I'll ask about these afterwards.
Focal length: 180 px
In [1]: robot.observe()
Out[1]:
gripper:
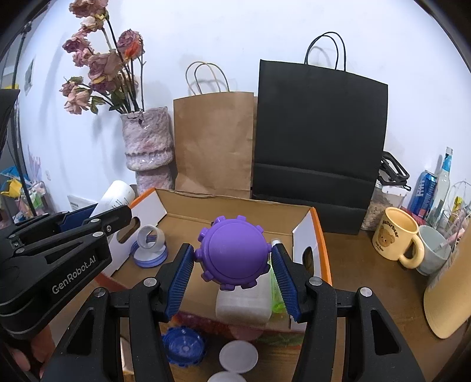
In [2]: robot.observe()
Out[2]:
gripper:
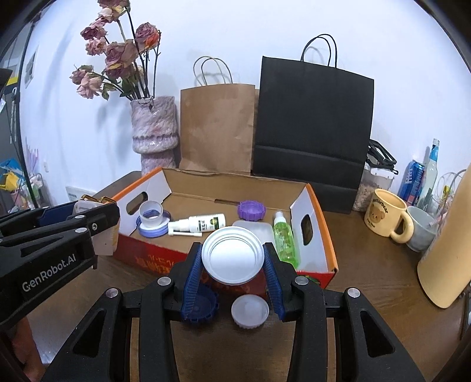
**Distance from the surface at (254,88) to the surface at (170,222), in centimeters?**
about 33.9 cm

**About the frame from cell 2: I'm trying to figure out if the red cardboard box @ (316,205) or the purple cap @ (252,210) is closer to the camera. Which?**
the red cardboard box

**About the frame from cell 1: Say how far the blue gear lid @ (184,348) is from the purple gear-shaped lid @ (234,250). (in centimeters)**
about 15.1 cm

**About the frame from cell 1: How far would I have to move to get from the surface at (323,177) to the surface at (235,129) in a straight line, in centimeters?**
about 19.8 cm

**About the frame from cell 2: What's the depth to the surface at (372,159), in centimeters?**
about 31.7 cm

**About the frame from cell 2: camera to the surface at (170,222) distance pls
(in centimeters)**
about 28.6 cm

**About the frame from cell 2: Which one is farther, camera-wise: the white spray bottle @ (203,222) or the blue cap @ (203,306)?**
the white spray bottle

